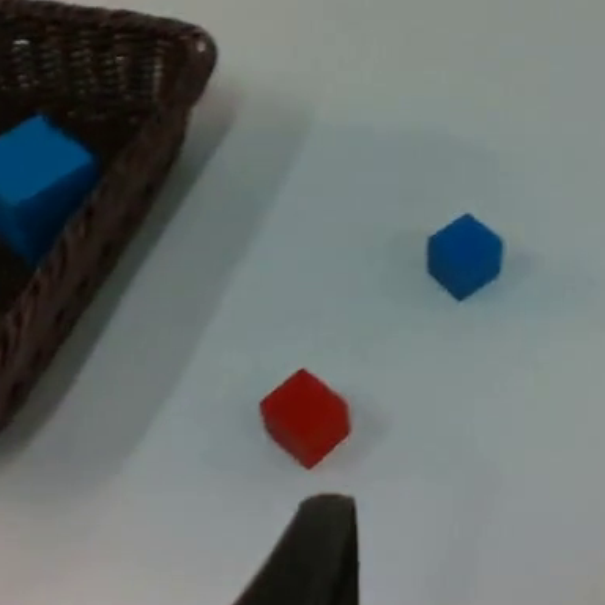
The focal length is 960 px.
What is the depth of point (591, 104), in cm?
61.1
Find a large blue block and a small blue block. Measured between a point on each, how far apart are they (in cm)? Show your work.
Large blue block: pixel (32, 185), depth ≈ 49.1 cm
Small blue block: pixel (463, 256), depth ≈ 49.4 cm
Difference across the image ≈ 22.3 cm
Depth difference = 49.4 - 49.1 = 0.3 cm
Total distance = √(difference across the image² + depth difference²) = √(22.3² + 0.3²) = 22.3 cm
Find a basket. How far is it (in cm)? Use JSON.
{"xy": [133, 202], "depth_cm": 51.9}
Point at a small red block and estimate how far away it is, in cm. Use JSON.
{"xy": [306, 415], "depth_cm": 43.6}
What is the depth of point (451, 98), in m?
0.622
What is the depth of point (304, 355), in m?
0.492
